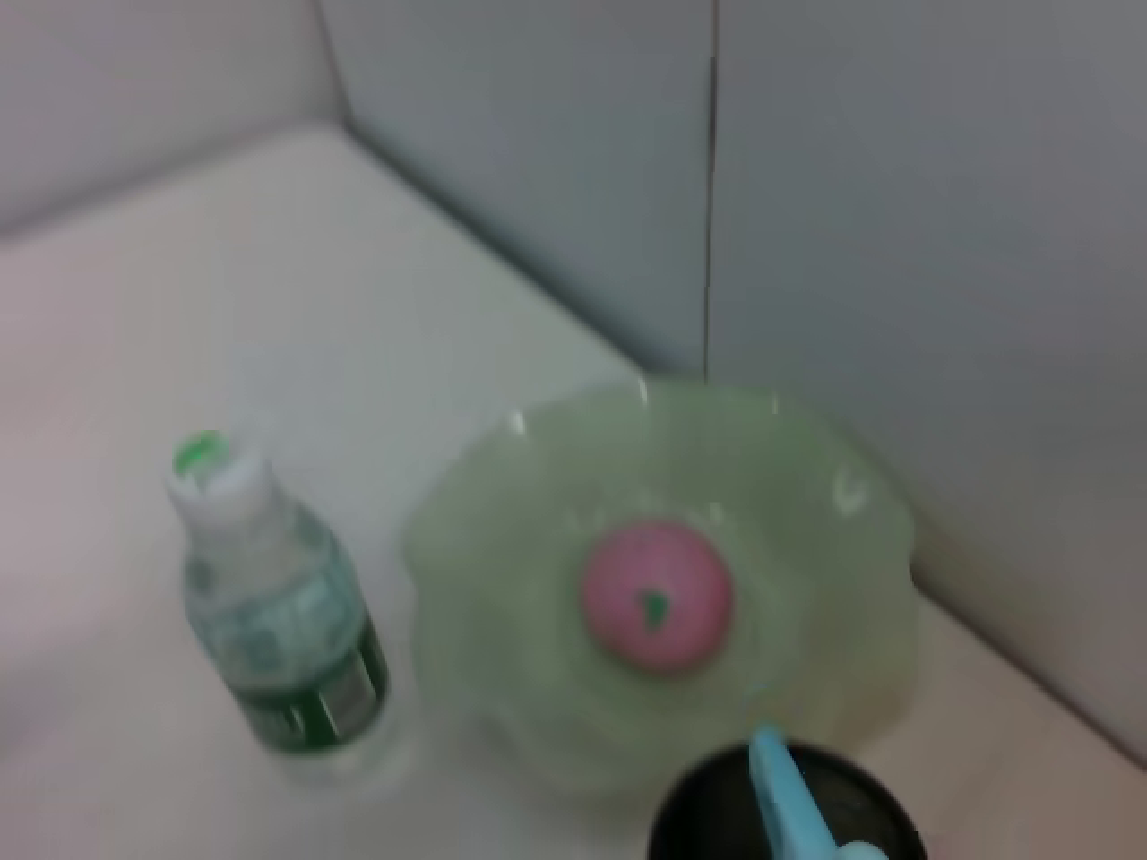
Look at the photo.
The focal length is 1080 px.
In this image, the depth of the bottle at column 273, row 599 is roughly 0.37 meters.
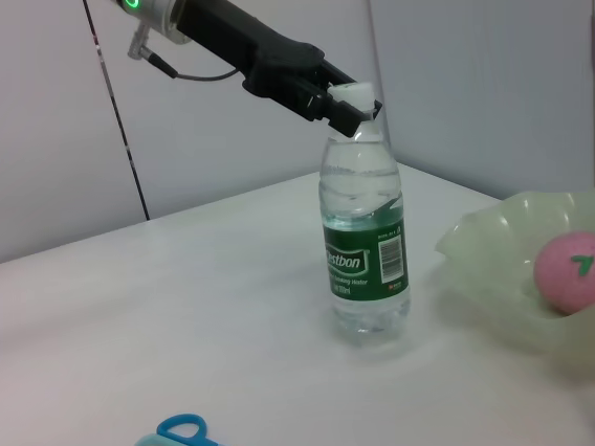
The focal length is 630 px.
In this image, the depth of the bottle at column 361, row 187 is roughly 0.44 meters.
